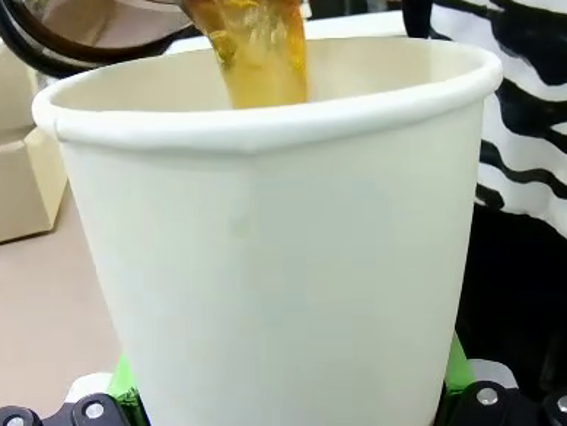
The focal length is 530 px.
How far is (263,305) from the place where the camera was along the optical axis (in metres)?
0.067

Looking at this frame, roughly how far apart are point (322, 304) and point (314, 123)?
0.025 m

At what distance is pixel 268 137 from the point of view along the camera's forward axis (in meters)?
0.055

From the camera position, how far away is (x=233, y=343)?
71mm

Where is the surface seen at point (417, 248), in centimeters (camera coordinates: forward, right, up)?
(7.0, 1.8, -0.5)

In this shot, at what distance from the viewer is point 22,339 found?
12.91 inches

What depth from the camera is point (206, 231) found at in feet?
0.204

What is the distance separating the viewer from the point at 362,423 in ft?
0.264

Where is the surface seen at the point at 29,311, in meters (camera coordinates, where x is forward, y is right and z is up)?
(0.360, -0.188, -0.075)

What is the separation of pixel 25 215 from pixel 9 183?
3.7 centimetres

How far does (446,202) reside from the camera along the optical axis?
0.229 ft

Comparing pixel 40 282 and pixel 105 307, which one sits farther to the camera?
pixel 40 282

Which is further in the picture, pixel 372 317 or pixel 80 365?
pixel 80 365

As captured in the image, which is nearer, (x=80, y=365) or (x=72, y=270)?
(x=80, y=365)

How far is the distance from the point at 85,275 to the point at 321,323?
0.374 meters

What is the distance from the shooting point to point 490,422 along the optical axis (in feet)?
0.280

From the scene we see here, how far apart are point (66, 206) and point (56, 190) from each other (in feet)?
0.109

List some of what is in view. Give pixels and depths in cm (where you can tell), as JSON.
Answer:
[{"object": "cup", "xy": [274, 292], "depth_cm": 6.6}, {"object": "brown drink", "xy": [252, 44]}]
